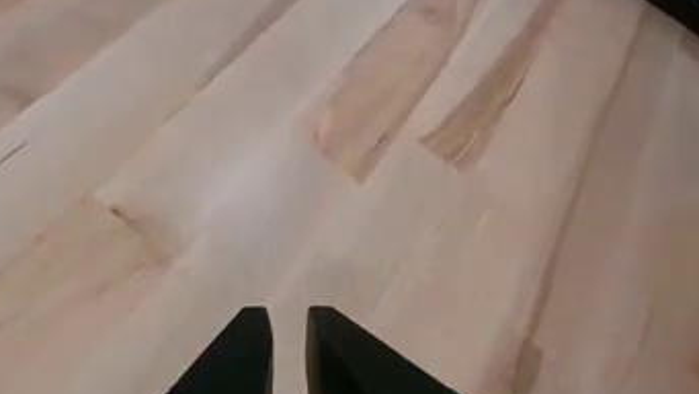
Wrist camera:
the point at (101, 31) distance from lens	0.302m
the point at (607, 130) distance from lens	0.438m
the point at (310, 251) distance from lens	0.289m
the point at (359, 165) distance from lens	0.330m
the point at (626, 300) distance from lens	0.361m
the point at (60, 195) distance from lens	0.248m
